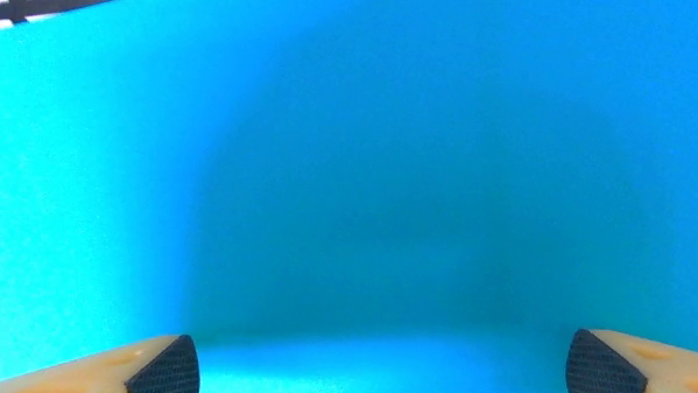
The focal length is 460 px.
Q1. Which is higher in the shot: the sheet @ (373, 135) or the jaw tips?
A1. the sheet @ (373, 135)

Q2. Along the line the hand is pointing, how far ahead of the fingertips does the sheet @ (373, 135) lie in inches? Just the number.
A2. 0.9

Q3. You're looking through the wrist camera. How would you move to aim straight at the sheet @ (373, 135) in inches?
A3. left 0.1, then up 1.5

